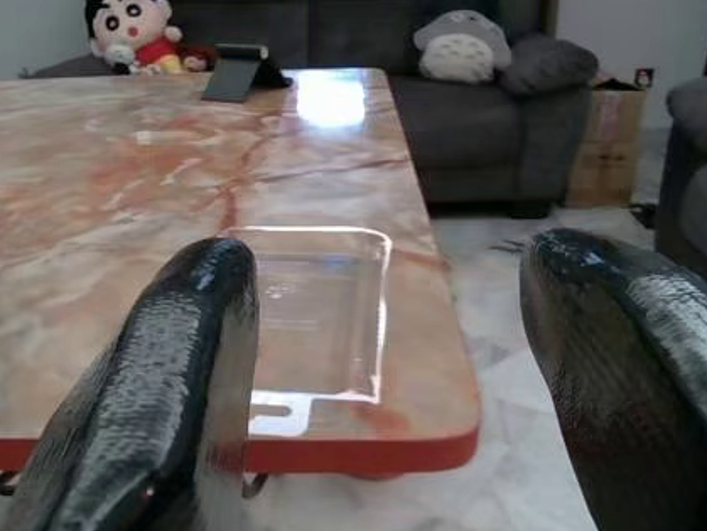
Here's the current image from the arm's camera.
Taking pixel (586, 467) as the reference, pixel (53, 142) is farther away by 25.3 inches.
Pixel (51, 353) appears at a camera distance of 13.3 inches.
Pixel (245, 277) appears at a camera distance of 3.4 inches.
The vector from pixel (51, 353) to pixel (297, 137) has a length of 16.5 inches.
